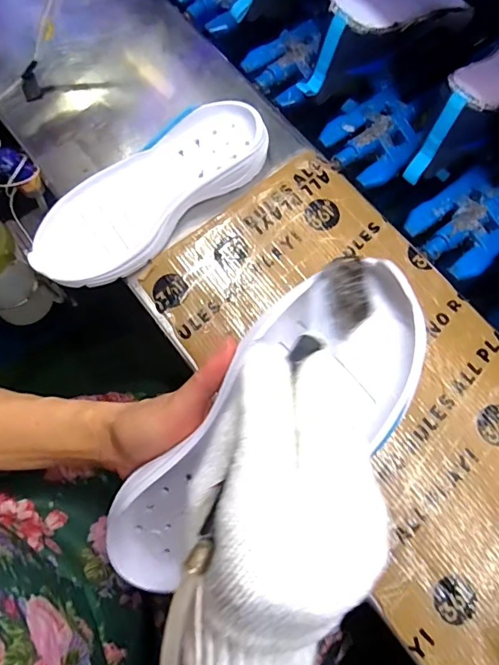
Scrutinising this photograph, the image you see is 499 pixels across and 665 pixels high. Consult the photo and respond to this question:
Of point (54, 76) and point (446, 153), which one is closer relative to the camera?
point (446, 153)

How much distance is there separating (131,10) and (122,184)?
0.811ft

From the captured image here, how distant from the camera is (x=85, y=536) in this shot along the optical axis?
1.180 feet

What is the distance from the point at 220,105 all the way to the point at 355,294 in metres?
0.30

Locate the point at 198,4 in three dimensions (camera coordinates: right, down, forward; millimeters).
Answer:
(-66, -421, 574)

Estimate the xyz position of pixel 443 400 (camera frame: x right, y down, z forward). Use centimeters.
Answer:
(16.8, 5.8, 39.8)

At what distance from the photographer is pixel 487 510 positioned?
376 millimetres

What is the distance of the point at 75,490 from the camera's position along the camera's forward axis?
0.38m

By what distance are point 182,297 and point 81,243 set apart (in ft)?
0.34

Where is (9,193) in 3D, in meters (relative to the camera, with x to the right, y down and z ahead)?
(-0.241, -0.141, 0.465)

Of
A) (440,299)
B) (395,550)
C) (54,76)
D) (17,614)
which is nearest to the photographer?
(17,614)

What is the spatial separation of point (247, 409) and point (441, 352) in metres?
0.28

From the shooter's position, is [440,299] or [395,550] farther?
[440,299]

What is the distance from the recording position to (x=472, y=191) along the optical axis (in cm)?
49.3

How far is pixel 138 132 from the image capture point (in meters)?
0.50

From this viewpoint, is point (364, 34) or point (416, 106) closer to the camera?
point (364, 34)

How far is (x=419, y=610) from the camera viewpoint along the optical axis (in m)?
0.36

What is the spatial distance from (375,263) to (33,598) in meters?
0.25

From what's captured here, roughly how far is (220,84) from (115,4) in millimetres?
175

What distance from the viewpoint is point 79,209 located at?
1.433 feet

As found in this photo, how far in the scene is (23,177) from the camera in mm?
456

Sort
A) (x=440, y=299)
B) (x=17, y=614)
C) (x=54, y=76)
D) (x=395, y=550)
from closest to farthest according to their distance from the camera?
(x=17, y=614)
(x=395, y=550)
(x=440, y=299)
(x=54, y=76)

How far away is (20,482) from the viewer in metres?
0.37
